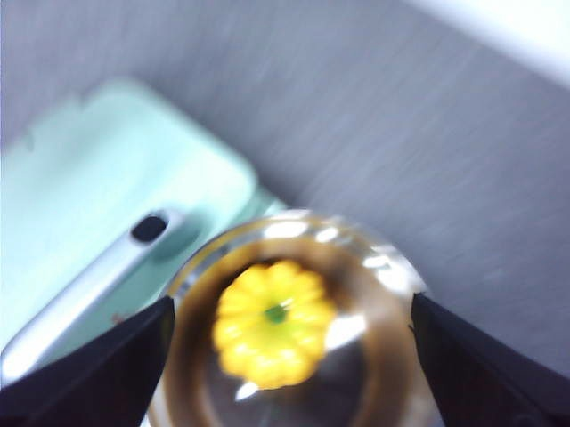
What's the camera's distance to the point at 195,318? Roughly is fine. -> 25cm
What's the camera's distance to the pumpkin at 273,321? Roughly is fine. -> 25cm
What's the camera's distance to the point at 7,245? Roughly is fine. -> 28cm
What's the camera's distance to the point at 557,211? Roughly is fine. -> 42cm
